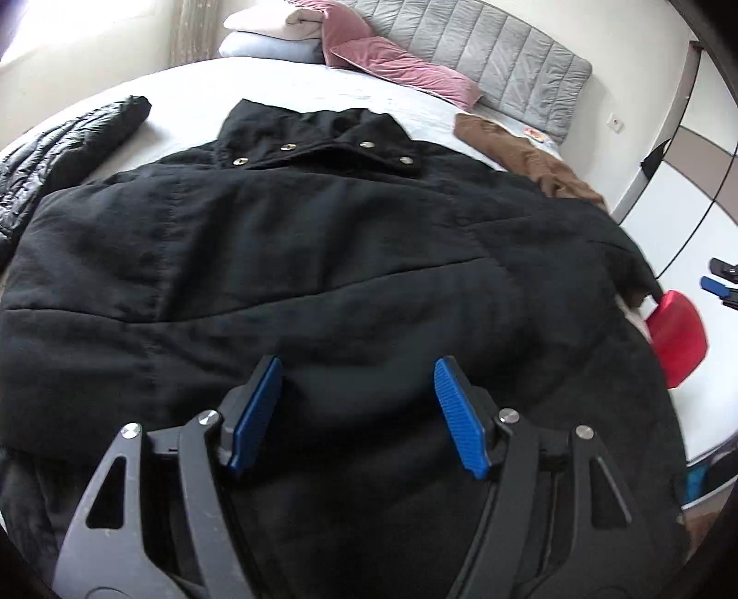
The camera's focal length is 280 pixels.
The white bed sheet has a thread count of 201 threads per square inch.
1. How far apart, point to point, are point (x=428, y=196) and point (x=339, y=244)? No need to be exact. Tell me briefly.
Approximately 107mm.
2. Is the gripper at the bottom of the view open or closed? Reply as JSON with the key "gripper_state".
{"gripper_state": "open"}
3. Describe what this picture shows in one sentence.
A gripper with blue-padded fingers is held in front of a black garment spread on a white bed, with pillows and a grey padded headboard behind it.
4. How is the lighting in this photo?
Bright, with glare at the upper left
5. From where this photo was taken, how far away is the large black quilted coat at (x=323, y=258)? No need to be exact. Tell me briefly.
It's 152mm away.
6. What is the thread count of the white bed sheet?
The white bed sheet has a thread count of 201 threads per square inch.
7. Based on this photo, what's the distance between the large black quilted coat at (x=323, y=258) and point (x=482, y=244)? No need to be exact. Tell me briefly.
Just about 130mm.
